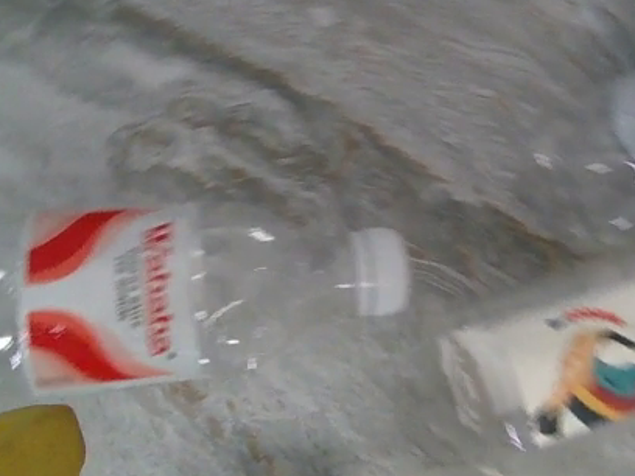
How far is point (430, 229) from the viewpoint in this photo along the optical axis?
265 mm

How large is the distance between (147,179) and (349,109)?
91mm

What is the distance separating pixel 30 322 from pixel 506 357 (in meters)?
0.143

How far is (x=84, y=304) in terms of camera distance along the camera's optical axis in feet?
0.600

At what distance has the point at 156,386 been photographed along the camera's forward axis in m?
0.243

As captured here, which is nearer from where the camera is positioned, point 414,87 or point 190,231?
point 190,231

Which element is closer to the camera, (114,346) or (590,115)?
(114,346)

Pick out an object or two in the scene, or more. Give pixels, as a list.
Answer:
- red-labelled clear bottle (103, 294)

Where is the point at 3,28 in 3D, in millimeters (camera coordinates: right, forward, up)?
(-130, 261, 87)

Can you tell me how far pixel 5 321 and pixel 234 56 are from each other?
14.0cm

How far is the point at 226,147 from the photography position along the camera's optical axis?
262mm

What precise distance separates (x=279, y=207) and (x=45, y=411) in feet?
0.572

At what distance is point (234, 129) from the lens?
263 mm

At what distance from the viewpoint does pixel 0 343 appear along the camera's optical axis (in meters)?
0.240

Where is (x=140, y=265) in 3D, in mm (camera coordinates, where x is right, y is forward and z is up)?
(-52, 186, -8)

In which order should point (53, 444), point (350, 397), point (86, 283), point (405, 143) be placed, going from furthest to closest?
point (405, 143)
point (350, 397)
point (86, 283)
point (53, 444)

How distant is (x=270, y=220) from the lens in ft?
0.848

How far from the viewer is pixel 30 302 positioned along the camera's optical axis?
0.596 feet
